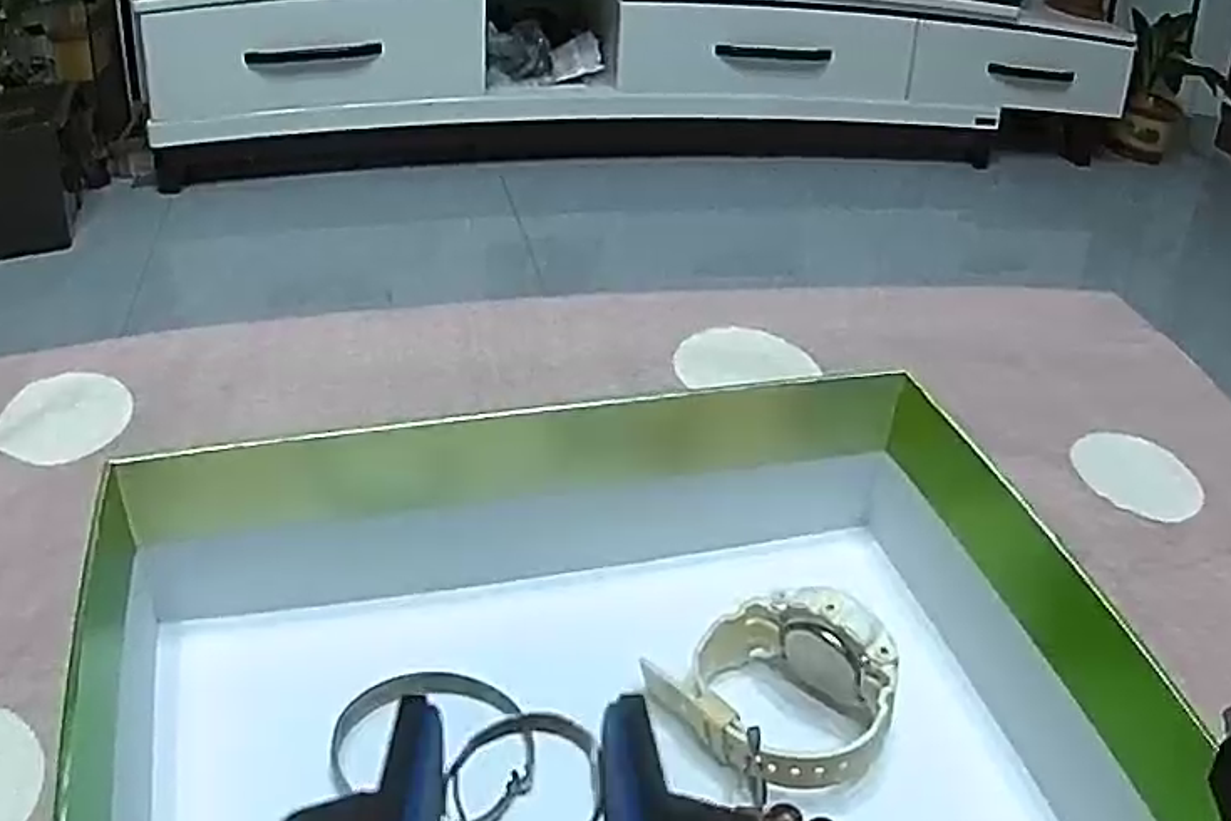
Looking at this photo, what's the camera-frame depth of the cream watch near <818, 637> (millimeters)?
Estimated at 302 mm.
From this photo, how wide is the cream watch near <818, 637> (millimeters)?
64 mm wide.
